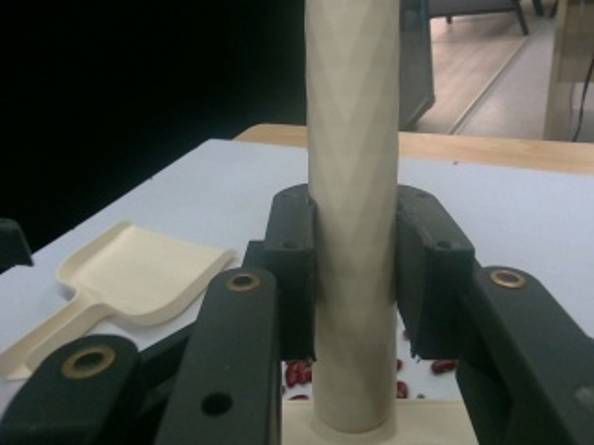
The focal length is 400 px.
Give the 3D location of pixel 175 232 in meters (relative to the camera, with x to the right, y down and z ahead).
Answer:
(-0.134, 0.011, 0.457)

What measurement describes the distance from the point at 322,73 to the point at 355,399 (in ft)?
0.243

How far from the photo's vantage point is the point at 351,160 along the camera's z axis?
86mm

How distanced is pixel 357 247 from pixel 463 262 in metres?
0.023

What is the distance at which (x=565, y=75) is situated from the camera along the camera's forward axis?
1270 millimetres

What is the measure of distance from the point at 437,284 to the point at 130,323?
13.16 inches

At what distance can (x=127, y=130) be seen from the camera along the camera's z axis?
85.8 cm

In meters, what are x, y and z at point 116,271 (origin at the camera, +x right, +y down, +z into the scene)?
(-0.183, 0.050, 0.422)

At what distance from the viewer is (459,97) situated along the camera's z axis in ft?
7.258

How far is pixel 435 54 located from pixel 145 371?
10.907 feet

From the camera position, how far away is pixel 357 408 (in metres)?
0.093

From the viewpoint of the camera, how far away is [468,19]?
3.546 metres

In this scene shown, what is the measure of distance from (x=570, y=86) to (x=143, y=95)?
51.53 inches

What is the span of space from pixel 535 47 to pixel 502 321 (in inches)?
125.59

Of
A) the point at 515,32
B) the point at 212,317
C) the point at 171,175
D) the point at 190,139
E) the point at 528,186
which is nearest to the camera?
the point at 212,317

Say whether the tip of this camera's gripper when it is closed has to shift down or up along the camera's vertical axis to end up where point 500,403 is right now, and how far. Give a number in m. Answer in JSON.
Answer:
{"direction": "down", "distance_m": 0.024}

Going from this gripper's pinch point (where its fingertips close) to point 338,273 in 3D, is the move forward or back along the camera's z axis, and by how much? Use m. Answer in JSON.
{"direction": "back", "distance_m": 0.021}

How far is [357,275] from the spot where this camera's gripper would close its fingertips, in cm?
2.3

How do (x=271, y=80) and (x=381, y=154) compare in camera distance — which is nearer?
(x=381, y=154)

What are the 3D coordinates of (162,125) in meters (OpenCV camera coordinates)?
(-0.301, -0.219, 0.926)

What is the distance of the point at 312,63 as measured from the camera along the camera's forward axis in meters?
0.088

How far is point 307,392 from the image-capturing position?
0.259 metres

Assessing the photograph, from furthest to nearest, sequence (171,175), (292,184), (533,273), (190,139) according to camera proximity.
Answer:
(190,139), (171,175), (292,184), (533,273)

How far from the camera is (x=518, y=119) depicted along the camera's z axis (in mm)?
1851

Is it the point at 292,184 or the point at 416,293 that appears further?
the point at 292,184

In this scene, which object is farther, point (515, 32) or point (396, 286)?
point (515, 32)

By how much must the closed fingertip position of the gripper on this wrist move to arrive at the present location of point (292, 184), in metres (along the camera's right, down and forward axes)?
(-0.021, -0.051, 0.367)
